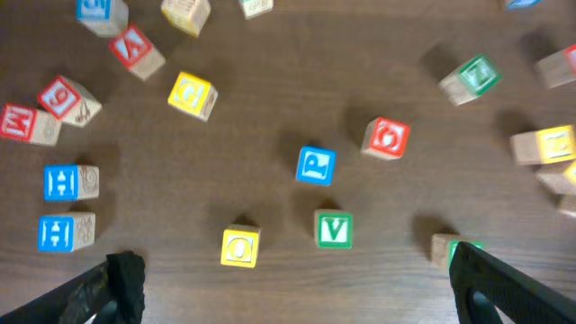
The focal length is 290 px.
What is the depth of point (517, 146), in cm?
28.8
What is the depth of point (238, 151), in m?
0.293
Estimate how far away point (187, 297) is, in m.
0.284
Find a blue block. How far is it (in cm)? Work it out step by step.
Position in the image: (314, 166)
Edge pixels: (312, 184), (320, 148)
Apparent span = √((320 - 312)² + (184 - 148)²) = 37 px
Physical span ≈ 3.3 cm
Depth = focal length × physical span / apparent span = 290 × 3.3 / 37 = 25.9 cm
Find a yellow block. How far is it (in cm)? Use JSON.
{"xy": [239, 247], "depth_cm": 25.7}
